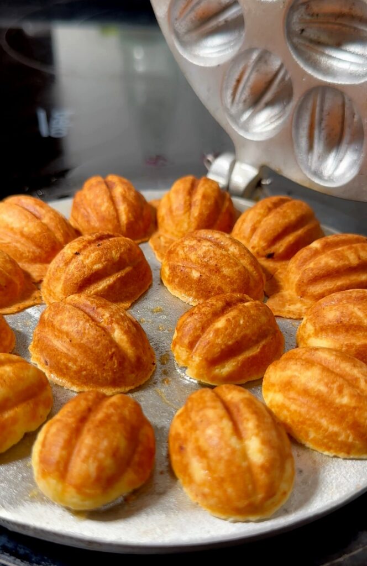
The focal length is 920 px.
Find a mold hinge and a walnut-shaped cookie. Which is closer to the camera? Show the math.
Mold hinge: pixel (233, 174), depth ≈ 36.9 cm
Walnut-shaped cookie: pixel (231, 454), depth ≈ 24.6 cm
Comparison: 24.6 < 36.9
Closer: walnut-shaped cookie
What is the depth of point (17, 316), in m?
0.306
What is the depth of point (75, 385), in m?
0.278
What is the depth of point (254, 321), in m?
0.284
